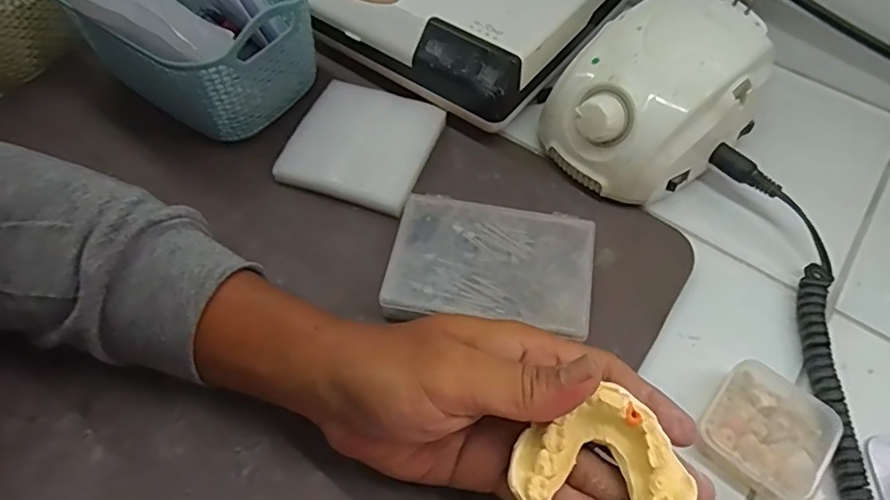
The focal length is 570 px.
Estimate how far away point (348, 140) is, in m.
0.388
